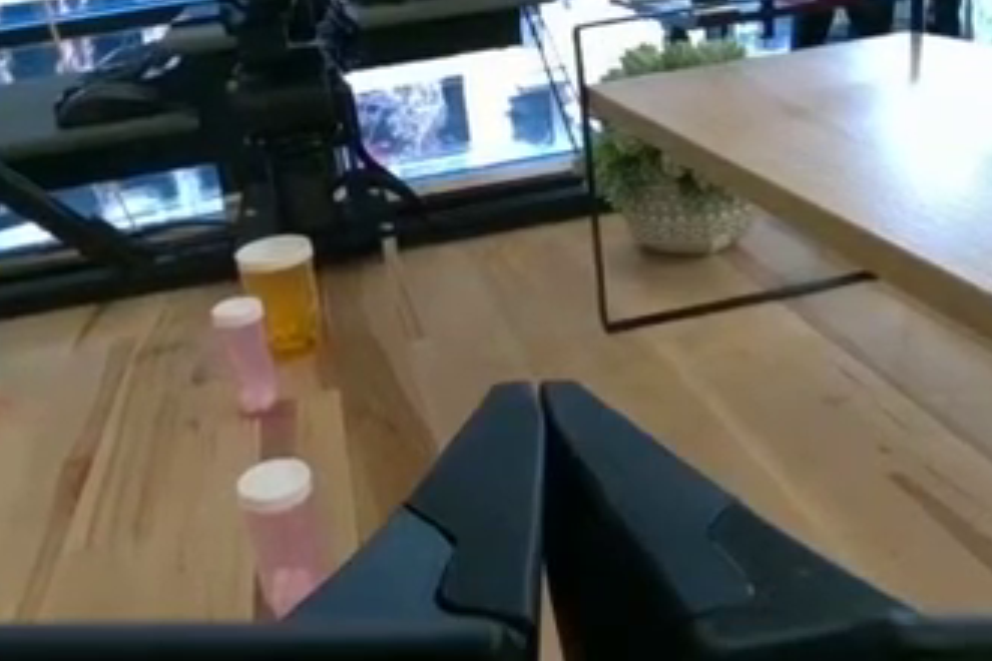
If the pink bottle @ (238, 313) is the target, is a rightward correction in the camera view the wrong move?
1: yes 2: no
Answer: 1
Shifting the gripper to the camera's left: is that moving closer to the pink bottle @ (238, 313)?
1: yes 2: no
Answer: 1
